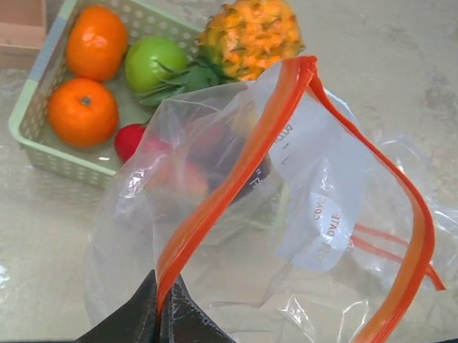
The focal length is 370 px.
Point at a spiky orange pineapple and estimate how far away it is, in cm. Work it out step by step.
Pixel: (253, 33)
Edges: (141, 98), (292, 11)
Span in pixels = √((292 - 141)² + (98 - 11)²) = 174 px
True span ≈ 17.1 cm
Distance = focal length · true span / span in pixels = 370 · 17.1 / 174 = 36.4 cm
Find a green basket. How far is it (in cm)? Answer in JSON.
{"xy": [96, 166], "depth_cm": 35.5}
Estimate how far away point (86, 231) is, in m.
0.415
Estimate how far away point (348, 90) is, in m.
0.590
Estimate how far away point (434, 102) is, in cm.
64.8
